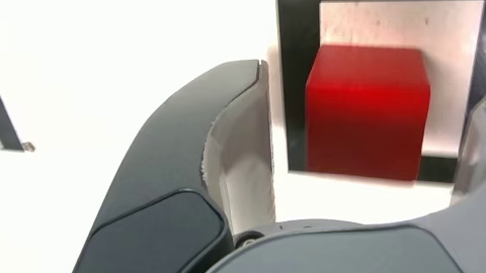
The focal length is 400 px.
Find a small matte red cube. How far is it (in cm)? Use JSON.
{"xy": [367, 93], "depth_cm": 12.6}
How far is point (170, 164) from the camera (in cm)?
8.0
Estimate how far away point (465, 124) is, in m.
0.17
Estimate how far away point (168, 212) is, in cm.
7.1
